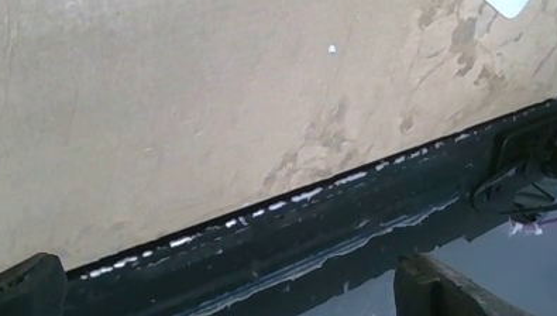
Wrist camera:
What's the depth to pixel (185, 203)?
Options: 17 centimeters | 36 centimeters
36 centimeters
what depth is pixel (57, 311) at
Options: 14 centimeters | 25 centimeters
14 centimeters
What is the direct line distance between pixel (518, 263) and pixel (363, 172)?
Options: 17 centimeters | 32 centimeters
32 centimeters
